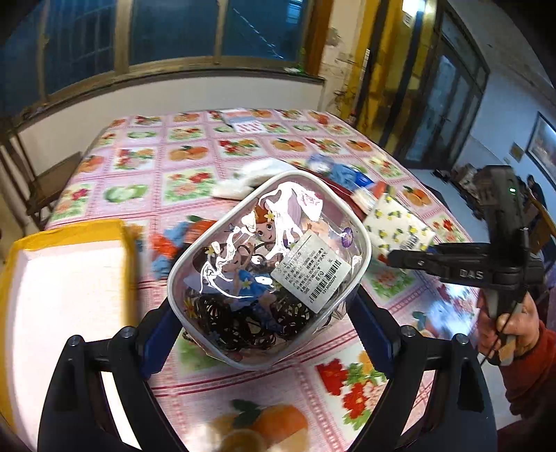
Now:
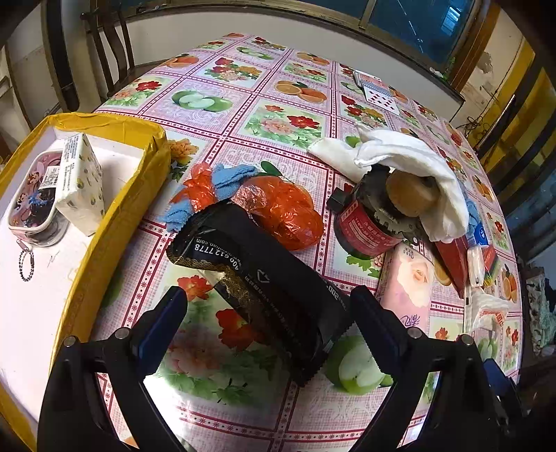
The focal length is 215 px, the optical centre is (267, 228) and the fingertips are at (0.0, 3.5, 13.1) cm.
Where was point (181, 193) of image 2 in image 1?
[155, 253]
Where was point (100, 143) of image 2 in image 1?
[75, 248]
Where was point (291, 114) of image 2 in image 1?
[189, 175]
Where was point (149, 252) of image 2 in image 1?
[150, 299]
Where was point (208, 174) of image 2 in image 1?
[162, 237]
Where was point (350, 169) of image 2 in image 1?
[241, 195]
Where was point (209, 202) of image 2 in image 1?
[173, 250]
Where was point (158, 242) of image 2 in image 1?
[153, 290]
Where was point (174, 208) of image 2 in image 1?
[156, 262]
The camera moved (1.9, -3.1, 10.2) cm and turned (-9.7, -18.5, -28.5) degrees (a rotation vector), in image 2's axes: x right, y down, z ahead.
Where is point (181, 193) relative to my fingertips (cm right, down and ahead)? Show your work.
Same point in image 1: (155, 253)
Lens distortion: too large to triangulate
Depth ≈ 14.3 cm
Right of the camera ≈ -6.1 cm
Down from the camera ≈ -2.5 cm
Offset = (right, down, depth) − fingertips = (-6.1, -2.5, 14.3) − (0.0, 3.5, 13.1) = (-6.1, -6.0, 1.2) cm
Between the fingers? no
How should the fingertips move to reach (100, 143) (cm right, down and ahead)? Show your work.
Same point in image 1: (75, 248)
Lens distortion: too large to triangulate
Depth ≈ 16.9 cm
Right of the camera ≈ -18.4 cm
Down from the camera ≈ -9.4 cm
Offset = (right, down, depth) − fingertips = (-18.4, -9.4, 16.9) − (0.0, 3.5, 13.1) = (-18.4, -12.9, 3.8) cm
Between the fingers? no
